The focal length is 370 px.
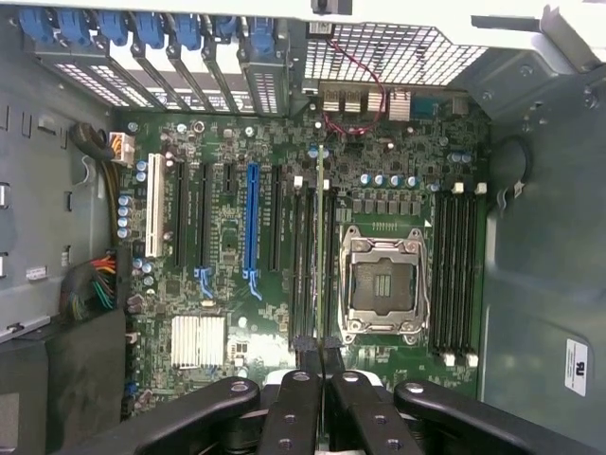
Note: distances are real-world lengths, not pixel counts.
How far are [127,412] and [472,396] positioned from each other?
30.5 cm

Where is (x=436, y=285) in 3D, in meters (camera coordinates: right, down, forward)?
(0.118, 0.048, 0.330)

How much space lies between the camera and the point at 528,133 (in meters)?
0.276

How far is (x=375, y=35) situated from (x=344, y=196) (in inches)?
5.50

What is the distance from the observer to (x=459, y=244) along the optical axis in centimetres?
33.0

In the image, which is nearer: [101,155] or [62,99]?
[62,99]

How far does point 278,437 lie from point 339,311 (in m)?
0.256

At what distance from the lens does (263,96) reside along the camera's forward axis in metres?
0.272

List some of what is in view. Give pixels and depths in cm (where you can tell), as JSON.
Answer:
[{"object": "ram", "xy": [319, 246]}, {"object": "CPU socket", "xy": [379, 285], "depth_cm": 32.8}]

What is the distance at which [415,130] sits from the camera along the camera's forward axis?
329 millimetres

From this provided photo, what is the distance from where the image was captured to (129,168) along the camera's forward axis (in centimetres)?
32.1

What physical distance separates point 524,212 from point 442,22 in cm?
17.0

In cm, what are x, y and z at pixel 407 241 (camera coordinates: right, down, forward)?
(9.2, 0.8, 32.7)

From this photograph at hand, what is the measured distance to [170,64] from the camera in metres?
0.226

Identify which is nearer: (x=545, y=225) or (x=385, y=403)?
(x=385, y=403)

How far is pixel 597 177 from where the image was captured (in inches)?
8.23

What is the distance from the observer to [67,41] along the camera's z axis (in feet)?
0.691

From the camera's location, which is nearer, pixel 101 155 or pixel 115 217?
pixel 101 155
